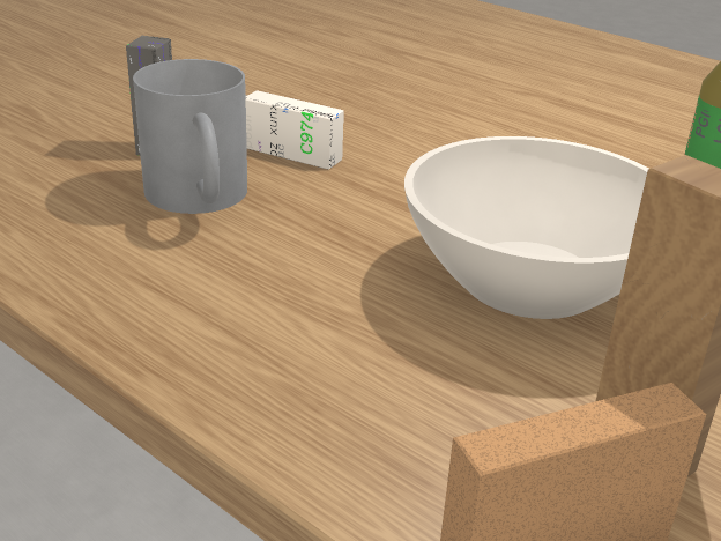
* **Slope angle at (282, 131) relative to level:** 90 degrees
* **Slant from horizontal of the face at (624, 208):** 59 degrees
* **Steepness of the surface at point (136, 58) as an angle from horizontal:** 90 degrees
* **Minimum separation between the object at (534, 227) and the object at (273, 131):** 4.5 in
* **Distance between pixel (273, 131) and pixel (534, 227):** 8.4 in
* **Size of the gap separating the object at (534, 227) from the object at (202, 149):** 4.5 in
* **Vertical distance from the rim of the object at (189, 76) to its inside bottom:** 3.1 in
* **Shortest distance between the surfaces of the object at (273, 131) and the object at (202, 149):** 1.6 in
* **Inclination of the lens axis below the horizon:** 31 degrees
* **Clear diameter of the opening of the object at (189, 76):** 2.7 in
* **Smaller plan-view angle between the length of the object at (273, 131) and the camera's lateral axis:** 27 degrees
